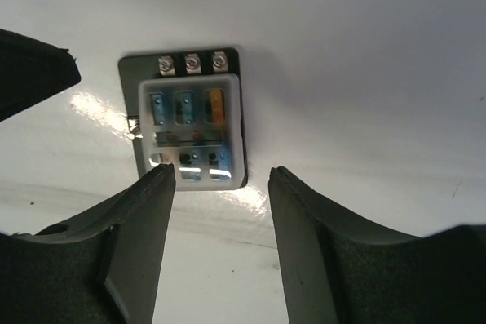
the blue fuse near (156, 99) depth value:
167 millimeters
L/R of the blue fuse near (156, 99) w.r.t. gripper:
left
